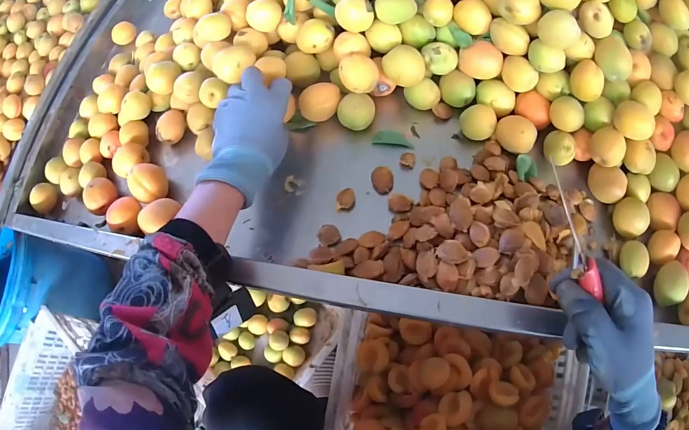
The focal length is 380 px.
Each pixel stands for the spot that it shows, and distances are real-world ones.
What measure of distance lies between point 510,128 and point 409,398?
0.387 metres

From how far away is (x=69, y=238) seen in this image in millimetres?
391

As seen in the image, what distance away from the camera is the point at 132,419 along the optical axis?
0.566 ft

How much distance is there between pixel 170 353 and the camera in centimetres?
22.1

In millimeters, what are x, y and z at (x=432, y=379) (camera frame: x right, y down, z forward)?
(127, 228, 478)

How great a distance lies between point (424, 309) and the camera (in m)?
0.307

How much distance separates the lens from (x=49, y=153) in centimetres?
49.2

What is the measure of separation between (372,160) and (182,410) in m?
0.337

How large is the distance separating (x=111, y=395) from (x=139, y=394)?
0.020 meters

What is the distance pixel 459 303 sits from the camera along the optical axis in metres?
0.306

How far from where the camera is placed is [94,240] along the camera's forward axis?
38.1 centimetres

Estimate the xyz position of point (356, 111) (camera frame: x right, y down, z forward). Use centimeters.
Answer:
(1.4, -11.9, 41.6)

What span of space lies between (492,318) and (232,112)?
12.40 inches

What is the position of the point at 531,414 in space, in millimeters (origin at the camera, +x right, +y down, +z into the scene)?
(278, 281, 437)

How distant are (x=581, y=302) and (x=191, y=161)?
0.470m

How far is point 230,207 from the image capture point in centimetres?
33.3

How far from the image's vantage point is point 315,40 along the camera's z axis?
1.384 feet

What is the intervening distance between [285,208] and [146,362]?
0.318 m
